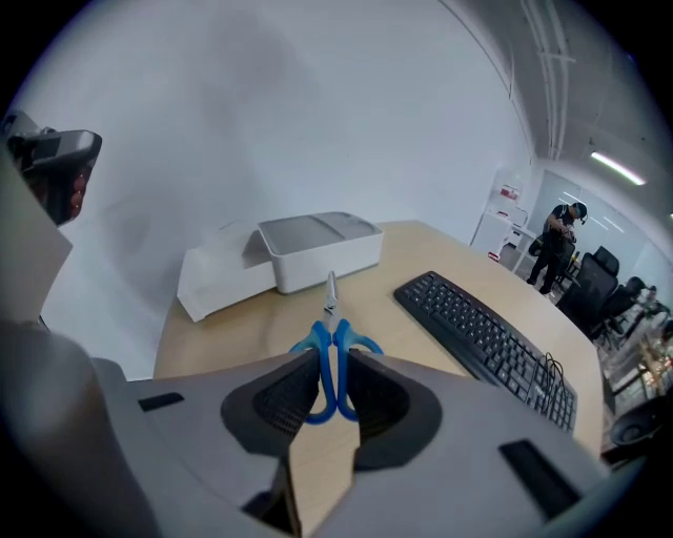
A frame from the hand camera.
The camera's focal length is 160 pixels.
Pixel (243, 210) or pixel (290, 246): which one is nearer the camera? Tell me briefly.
Looks like pixel (290, 246).
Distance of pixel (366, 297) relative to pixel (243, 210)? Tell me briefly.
About 0.427 m, straight-line.
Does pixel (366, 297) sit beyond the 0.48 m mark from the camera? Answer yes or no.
No
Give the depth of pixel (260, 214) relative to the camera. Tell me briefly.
Somewhere near 0.451 m.
